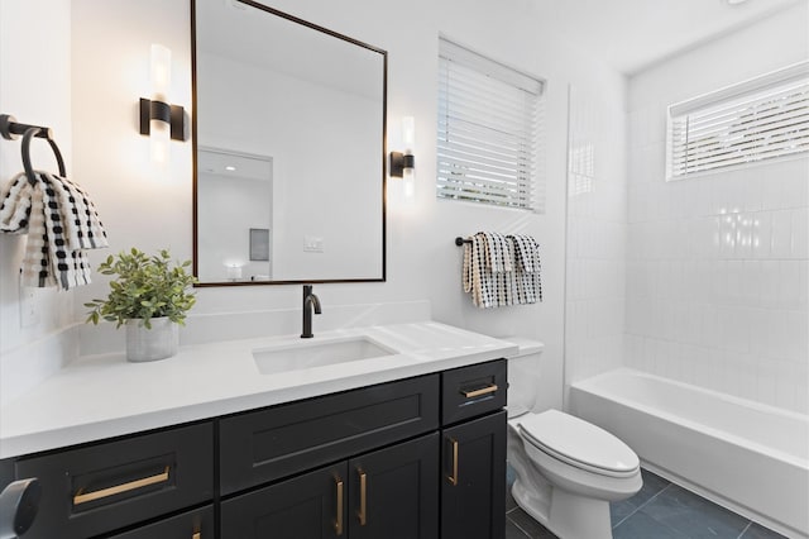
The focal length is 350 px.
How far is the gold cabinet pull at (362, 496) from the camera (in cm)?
92.8
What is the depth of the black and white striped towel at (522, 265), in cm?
193.9
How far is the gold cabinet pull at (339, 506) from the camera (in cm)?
89.7
